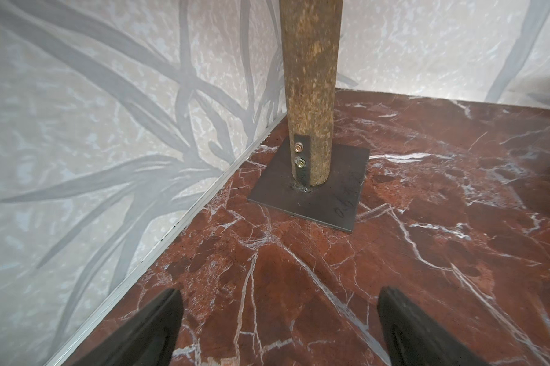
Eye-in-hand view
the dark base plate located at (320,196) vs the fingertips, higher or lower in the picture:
higher
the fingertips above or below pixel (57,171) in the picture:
below
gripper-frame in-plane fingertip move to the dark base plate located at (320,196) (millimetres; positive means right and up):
54, -50
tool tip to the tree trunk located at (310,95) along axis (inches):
5.8
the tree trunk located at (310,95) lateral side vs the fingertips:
right
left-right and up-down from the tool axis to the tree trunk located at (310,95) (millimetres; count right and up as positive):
29, 68
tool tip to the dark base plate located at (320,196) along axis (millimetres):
170
